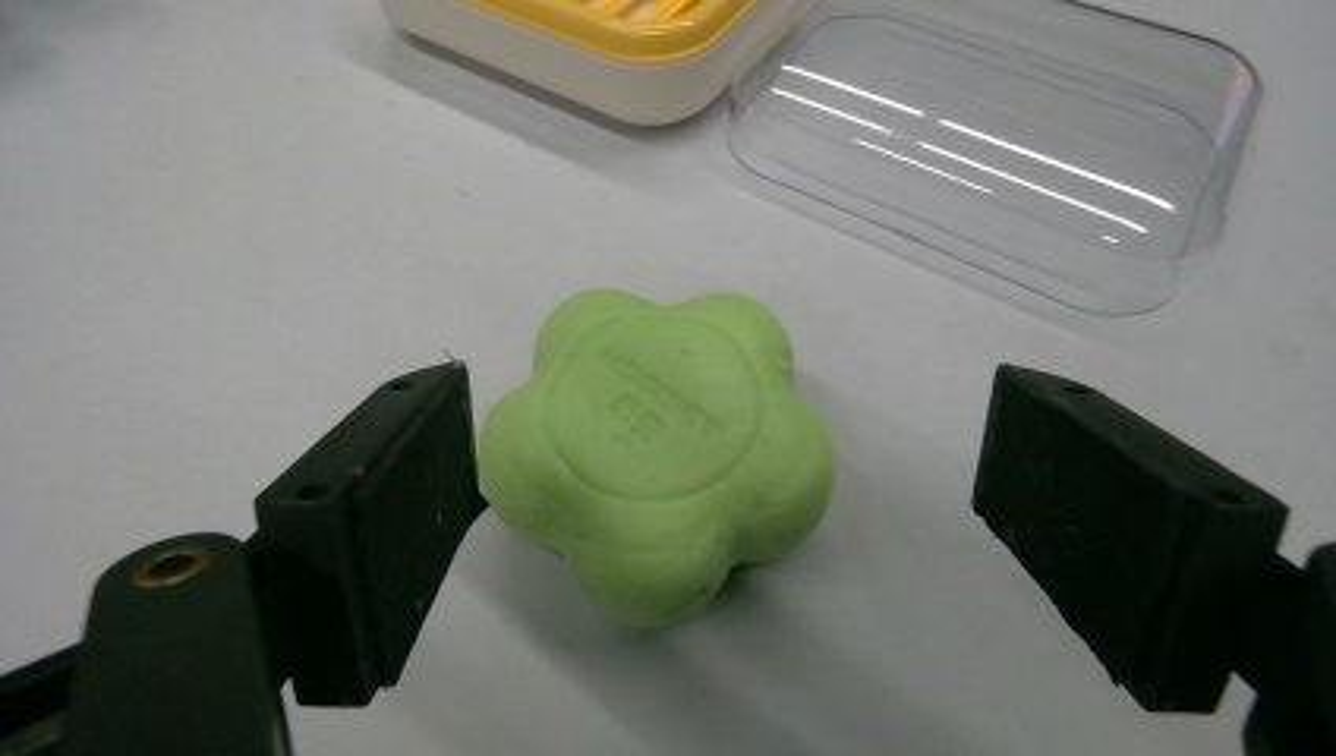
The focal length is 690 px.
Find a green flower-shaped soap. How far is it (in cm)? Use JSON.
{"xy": [660, 452], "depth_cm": 11.5}
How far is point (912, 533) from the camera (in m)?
0.14
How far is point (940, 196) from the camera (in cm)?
19.4
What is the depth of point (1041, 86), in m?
0.22
